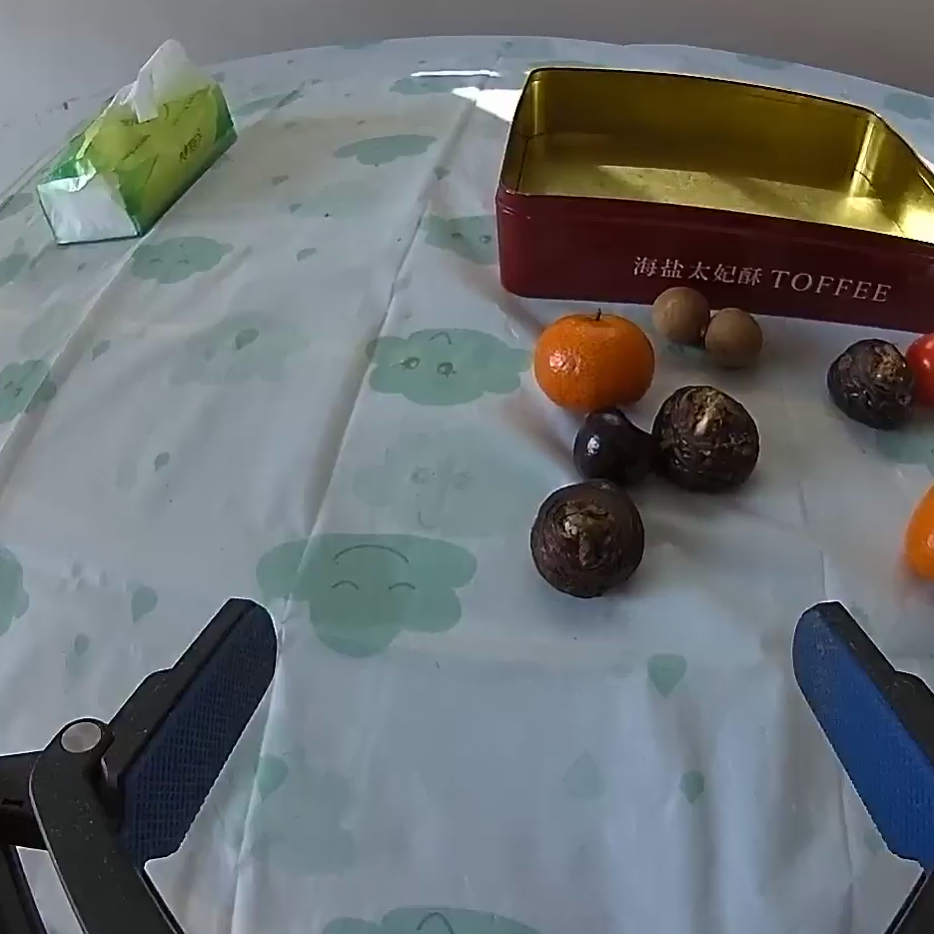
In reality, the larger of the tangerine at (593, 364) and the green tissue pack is the green tissue pack.
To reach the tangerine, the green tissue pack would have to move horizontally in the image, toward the right.
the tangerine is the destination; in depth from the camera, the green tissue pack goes closer
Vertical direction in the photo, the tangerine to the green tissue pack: up.
